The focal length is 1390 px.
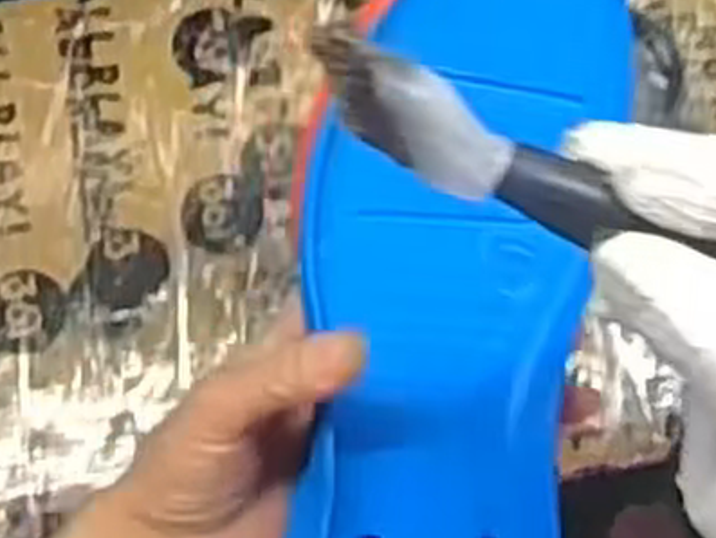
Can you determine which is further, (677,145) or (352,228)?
(352,228)

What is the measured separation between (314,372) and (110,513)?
0.092 m

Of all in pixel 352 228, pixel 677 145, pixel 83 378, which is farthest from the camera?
pixel 83 378

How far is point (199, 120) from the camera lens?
580 millimetres

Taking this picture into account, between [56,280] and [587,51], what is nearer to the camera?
[587,51]

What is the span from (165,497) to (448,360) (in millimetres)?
99

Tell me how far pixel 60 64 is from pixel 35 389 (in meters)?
0.136

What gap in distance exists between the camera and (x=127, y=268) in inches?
22.36

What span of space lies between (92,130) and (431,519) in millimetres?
236

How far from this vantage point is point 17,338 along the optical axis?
566 millimetres

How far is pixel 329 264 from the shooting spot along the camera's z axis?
0.434m

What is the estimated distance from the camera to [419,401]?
1.447 feet

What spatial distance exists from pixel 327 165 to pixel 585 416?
171mm

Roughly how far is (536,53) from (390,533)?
0.160m

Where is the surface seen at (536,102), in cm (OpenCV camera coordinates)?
(5.7, -5.3, 44.1)

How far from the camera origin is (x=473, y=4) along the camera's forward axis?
434 mm

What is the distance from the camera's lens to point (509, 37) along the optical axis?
1.432 ft

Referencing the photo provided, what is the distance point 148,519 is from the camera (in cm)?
44.3

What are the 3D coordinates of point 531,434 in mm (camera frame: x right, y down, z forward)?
(56, 53, 443)

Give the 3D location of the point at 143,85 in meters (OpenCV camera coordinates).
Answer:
(-0.088, -0.076, 0.584)

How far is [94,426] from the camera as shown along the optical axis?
55.7 centimetres

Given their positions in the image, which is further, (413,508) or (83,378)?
(83,378)

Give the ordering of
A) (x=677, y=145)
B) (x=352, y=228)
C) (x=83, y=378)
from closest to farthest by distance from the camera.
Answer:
1. (x=677, y=145)
2. (x=352, y=228)
3. (x=83, y=378)
